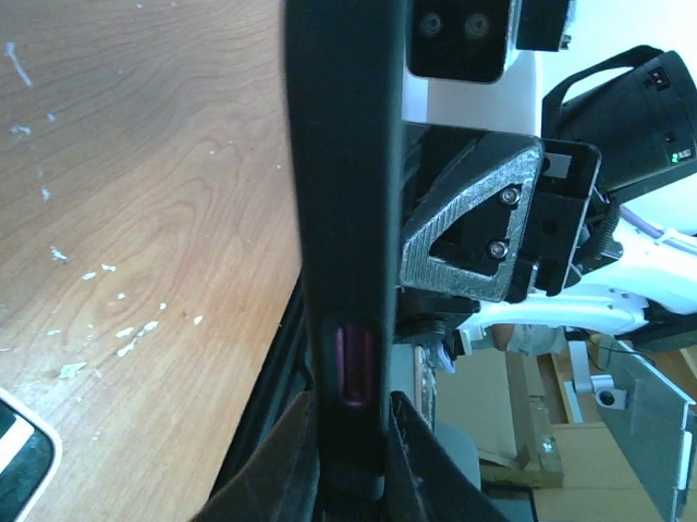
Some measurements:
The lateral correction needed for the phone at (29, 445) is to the left.
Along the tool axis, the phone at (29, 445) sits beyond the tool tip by 5 centimetres.
